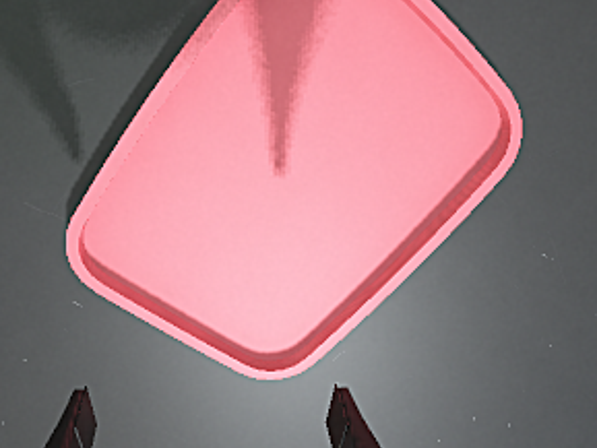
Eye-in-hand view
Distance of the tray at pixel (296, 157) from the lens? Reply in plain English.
That's 16.2 centimetres.
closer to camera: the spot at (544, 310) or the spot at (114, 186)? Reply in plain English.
The spot at (114, 186) is closer.
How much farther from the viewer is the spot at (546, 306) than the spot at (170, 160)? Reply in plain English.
6.3 centimetres more distance.
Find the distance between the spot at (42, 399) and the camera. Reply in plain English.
Looks like 20.1 centimetres.
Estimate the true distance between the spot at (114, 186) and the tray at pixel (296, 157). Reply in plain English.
6.7 centimetres or so.
